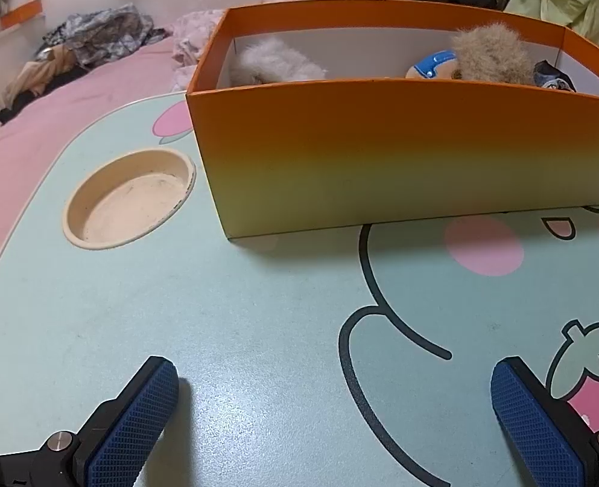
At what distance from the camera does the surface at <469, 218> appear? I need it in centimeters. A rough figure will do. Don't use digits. fifteen centimetres
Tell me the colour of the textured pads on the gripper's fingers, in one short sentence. The textured pads are blue.
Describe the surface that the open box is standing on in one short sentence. The box stands on a smooth, pale blue-green tabletop printed with cartoon-style line art.
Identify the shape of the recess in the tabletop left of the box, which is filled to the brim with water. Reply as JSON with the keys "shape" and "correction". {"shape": "round or oval", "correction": "The recess is not filled with water; it looks empty."}
